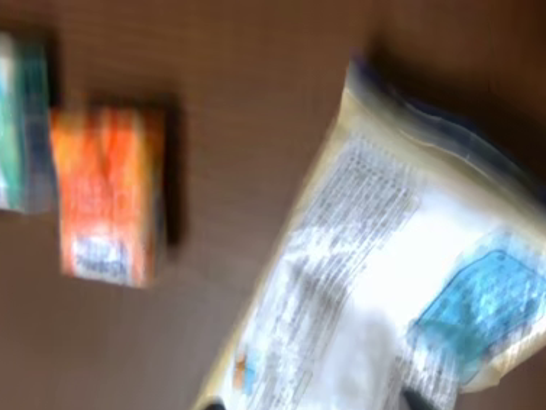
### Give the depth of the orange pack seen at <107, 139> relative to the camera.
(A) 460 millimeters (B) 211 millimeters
(B)

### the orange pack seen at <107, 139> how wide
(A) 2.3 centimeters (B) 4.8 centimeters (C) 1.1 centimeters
(B)

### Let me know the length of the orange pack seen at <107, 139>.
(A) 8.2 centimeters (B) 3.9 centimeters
(A)

